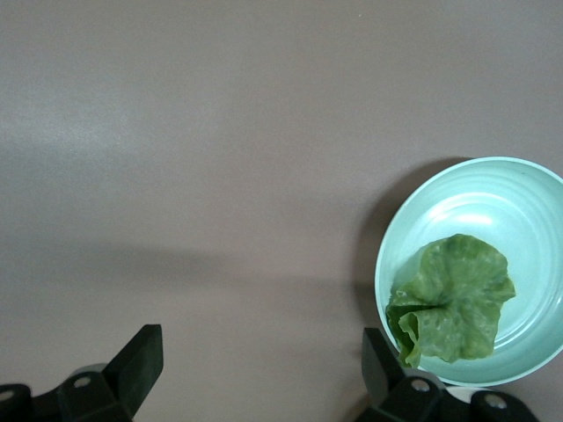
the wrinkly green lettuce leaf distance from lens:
30 centimetres
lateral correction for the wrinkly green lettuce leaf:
right
